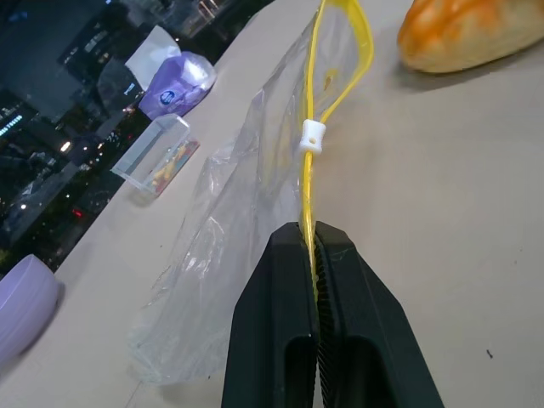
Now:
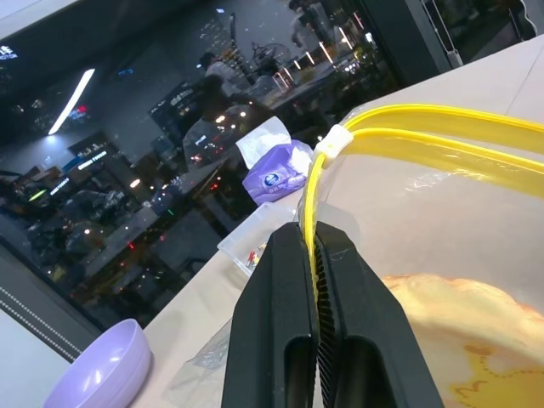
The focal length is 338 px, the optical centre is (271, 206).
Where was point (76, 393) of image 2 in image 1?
out of view
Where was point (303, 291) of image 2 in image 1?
on the gripper
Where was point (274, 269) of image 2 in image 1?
on the gripper
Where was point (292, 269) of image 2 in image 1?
on the gripper
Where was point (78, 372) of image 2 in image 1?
out of view
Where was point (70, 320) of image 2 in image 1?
out of view
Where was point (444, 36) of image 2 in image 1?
out of view
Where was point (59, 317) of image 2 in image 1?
out of view
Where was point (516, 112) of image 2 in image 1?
out of view
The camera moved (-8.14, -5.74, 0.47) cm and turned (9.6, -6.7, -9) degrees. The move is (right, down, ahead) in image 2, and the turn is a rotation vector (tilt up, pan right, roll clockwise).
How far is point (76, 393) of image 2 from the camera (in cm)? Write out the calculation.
Same point in image 1: out of view, so can't triangulate
Depth by eye ≈ 37.5 cm
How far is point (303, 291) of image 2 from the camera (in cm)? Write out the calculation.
Same point in image 1: it moves with the camera, so can't triangulate
Depth by eye ≈ 6.7 cm
